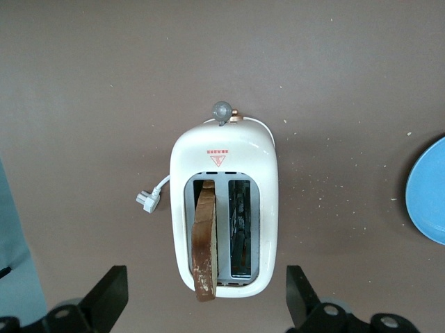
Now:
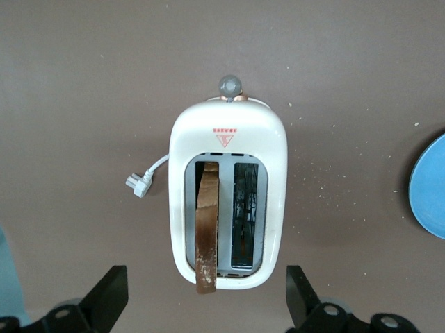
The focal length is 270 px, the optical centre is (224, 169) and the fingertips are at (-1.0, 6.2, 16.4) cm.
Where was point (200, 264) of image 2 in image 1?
[197, 273]
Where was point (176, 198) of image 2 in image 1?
[177, 213]
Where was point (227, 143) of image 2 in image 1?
[220, 163]
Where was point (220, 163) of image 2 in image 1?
[215, 181]
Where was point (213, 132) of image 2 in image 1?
[207, 153]
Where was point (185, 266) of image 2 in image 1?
[188, 275]
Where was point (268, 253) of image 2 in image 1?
[264, 263]
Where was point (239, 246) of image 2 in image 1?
[240, 256]
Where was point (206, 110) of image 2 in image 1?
[201, 134]
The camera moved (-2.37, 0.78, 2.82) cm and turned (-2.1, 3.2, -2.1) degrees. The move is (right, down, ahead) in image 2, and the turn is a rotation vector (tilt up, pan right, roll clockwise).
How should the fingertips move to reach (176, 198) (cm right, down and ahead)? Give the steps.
Same point in image 1: (177, 213)
Lens distortion: small
Without the rotation = (177, 213) rotated by (2.1, -3.2, 2.1) degrees = (160, 201)
Parallax in x = 160 - 176 = -16 px
Pixels from centre = 160 - 224 = -64 px
Depth = (focal length * move right - pixels from centre * move ahead) / parallax = (270 * (-2.37) - (-64) * 2.82) / (-16) = (-639.9 - (-180.48)) / (-16) = -459.42 / (-16) = 28.7 cm
Right of the camera = (x - centre x) * depth / focal length = (176 - 224) * 28.7 / 270 = -5.1 cm
Down from the camera = (y - centre y) * depth / focal length = (198 - 169) * 28.7 / 270 = 3.1 cm
Offset = (right, down, depth) - fingertips = (-5.1, 3.1, 28.7) - (-1.0, 6.2, 16.4) = (-4.1, -3.1, 12.3) cm
Between the fingers? no
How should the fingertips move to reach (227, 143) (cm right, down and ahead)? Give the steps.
Same point in image 1: (220, 163)
Lens distortion: small
Without the rotation = (220, 163) rotated by (2.1, -3.2, 2.1) degrees = (205, 153)
Parallax in x = 205 - 227 = -22 px
Pixels from centre = 205 - 224 = -19 px
Depth = (focal length * move right - pixels from centre * move ahead) / parallax = (270 * (-2.37) - (-19) * 2.82) / (-22) = (-639.9 - (-53.58)) / (-22) = -586.32 / (-22) = 26.7 cm
Right of the camera = (x - centre x) * depth / focal length = (227 - 224) * 26.7 / 270 = 0.3 cm
Down from the camera = (y - centre y) * depth / focal length = (143 - 169) * 26.7 / 270 = -2.6 cm
Offset = (right, down, depth) - fingertips = (0.3, -2.6, 26.7) - (-1.0, 6.2, 16.4) = (1.3, -8.8, 10.3) cm
Between the fingers? no
